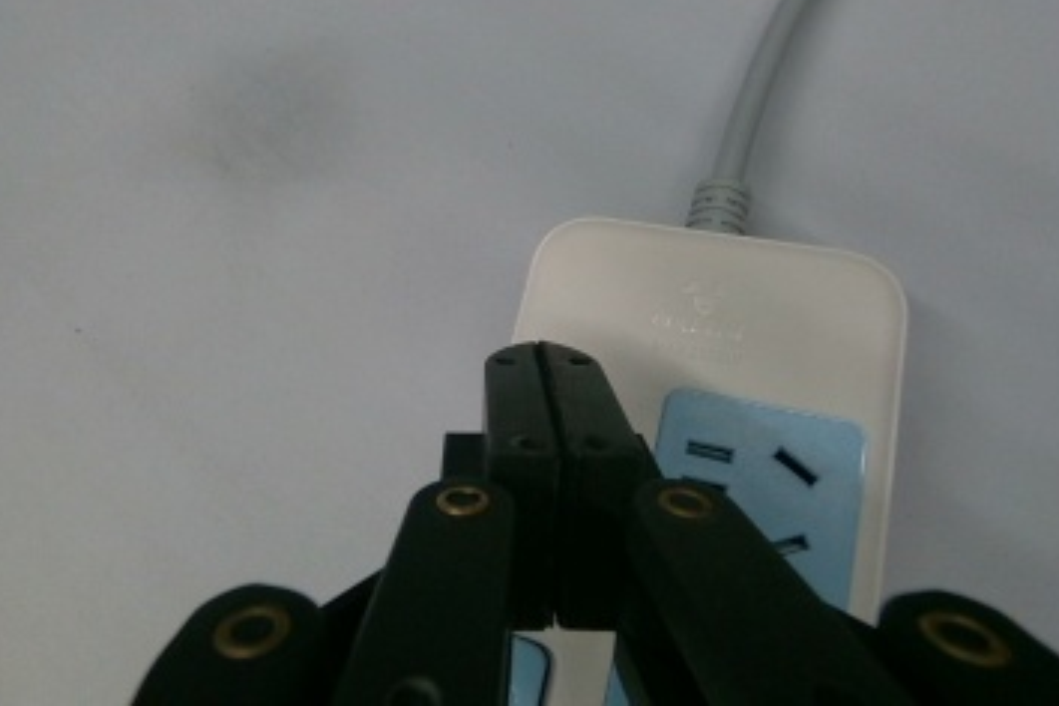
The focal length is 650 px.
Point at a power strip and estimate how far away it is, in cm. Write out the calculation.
Pixel: (749, 321)
Endpoints: (581, 218), (893, 460)
Apparent size = √((893 - 581)² + (460 - 218)²) = 395 px
True size ≈ 7.1 cm
Distance = focal length · true size / apparent size = 650 · 7.1 / 395 = 11.7 cm
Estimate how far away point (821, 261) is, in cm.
12.1
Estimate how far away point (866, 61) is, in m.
0.160
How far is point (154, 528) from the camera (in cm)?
16.6
